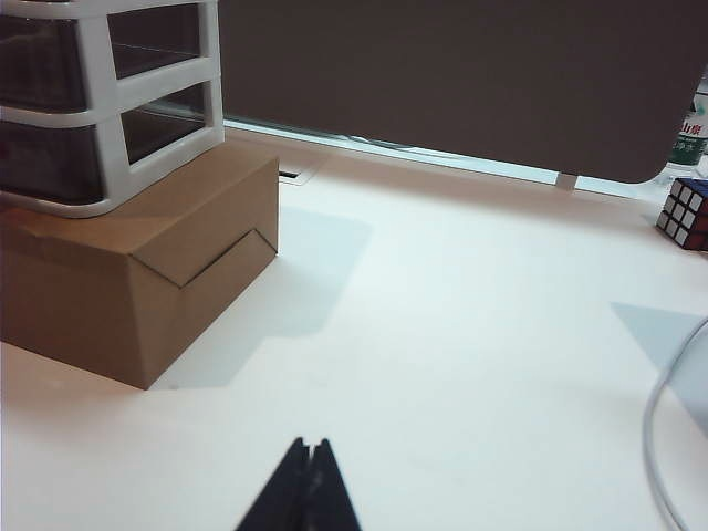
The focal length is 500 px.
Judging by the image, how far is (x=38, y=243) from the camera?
0.860 feet

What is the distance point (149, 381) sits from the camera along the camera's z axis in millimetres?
294

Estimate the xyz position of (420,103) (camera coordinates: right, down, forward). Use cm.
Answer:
(7.5, -19.8, 62.1)

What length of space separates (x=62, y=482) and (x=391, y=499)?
158mm

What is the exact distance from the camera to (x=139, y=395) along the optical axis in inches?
11.42

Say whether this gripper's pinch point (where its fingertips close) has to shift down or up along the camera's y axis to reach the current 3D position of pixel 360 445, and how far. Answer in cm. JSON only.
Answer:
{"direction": "down", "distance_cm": 6.2}

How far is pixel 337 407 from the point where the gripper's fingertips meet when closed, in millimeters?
207

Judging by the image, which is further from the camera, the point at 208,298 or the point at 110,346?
the point at 208,298

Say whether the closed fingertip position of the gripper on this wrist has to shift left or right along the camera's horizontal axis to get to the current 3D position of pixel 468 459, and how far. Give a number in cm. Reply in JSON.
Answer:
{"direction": "right", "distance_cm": 6.8}

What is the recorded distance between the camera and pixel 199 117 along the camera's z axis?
36.6cm

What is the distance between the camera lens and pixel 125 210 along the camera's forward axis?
28.6cm

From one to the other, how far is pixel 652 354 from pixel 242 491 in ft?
0.989

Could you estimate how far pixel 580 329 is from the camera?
389mm

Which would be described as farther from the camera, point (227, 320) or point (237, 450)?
point (227, 320)

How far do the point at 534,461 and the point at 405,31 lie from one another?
487 millimetres

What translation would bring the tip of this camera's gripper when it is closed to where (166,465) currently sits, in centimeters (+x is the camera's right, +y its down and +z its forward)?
(-8.8, 6.4, 15.8)

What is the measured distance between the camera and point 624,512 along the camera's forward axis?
0.257m

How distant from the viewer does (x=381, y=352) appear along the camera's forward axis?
34.2 centimetres

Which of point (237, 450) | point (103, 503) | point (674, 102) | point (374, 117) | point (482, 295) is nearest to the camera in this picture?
point (103, 503)

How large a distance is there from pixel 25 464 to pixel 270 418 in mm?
120

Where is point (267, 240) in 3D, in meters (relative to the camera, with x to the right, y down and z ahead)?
(-0.075, -0.019, 0.404)

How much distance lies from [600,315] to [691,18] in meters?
0.329

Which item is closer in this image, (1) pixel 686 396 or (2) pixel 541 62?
(1) pixel 686 396

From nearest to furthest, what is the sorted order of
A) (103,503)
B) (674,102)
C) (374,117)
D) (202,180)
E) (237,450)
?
(103,503) < (237,450) < (202,180) < (674,102) < (374,117)

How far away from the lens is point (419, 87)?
61.2cm

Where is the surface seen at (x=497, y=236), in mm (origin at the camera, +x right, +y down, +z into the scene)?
(138, -28, 509)

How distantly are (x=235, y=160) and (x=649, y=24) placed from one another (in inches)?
17.44
